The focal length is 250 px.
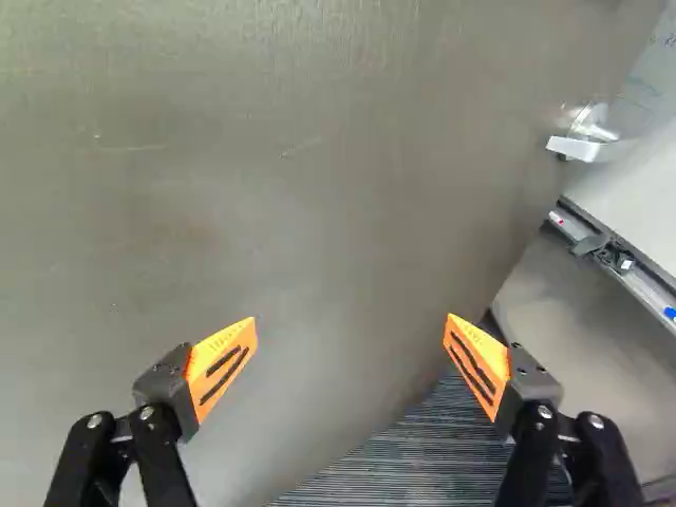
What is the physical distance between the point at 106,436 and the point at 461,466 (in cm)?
112.4

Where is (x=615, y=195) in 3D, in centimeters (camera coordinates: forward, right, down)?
(74.1, 80.9, -20.5)

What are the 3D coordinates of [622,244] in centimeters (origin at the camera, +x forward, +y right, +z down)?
(70.7, 79.3, -5.6)

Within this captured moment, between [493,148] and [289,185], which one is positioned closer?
[289,185]

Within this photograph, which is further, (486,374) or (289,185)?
(289,185)

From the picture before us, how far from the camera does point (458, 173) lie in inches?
11.19

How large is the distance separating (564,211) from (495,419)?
3.567 ft

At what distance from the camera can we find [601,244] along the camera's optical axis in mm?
701

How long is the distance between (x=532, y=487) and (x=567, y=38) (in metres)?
0.377

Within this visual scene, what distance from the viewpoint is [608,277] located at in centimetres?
87.0

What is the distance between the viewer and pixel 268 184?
190mm

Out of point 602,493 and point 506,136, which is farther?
point 506,136

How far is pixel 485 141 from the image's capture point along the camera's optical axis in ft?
0.897

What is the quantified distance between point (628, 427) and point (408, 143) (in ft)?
3.751

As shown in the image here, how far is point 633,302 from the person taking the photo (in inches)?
30.90

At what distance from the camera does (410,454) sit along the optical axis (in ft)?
2.919

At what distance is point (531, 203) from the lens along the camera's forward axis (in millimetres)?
419
